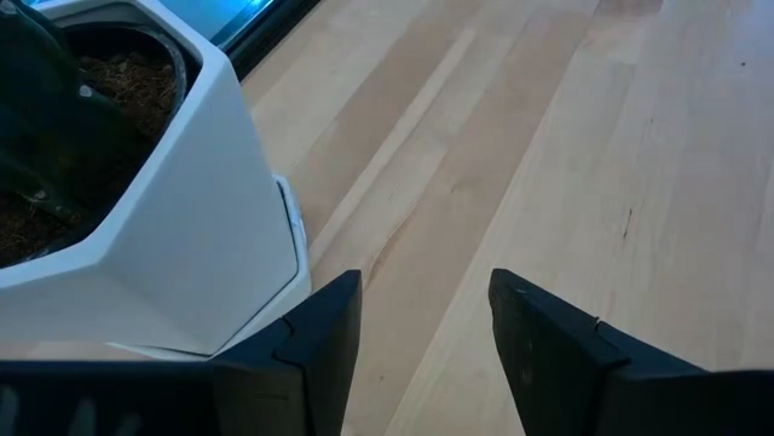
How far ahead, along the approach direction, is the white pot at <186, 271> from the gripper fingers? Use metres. ~0.025 m.
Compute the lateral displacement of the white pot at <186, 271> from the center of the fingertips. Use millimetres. 81 mm to the left.
